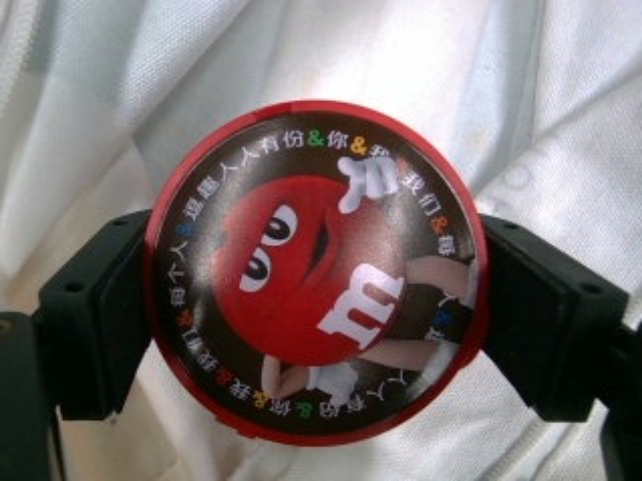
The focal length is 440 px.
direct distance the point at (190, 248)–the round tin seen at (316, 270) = 0.9 in
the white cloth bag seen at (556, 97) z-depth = 5.6 in
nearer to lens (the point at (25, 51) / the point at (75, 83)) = the point at (25, 51)
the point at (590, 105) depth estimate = 5.3 in
